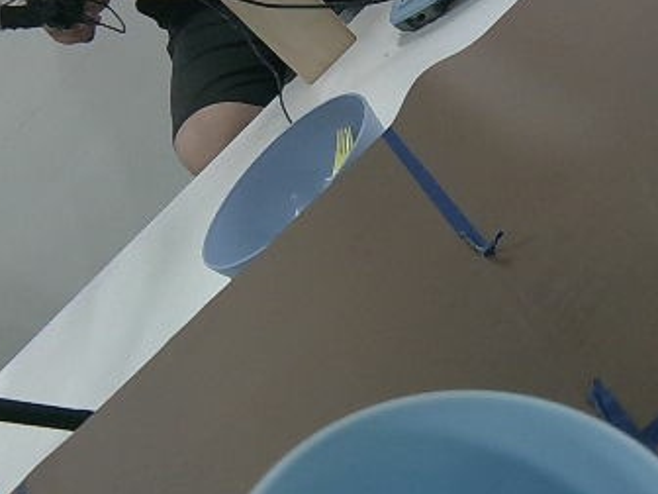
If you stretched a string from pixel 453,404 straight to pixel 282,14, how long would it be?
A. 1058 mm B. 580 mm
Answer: A
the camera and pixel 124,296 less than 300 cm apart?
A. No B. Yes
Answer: B
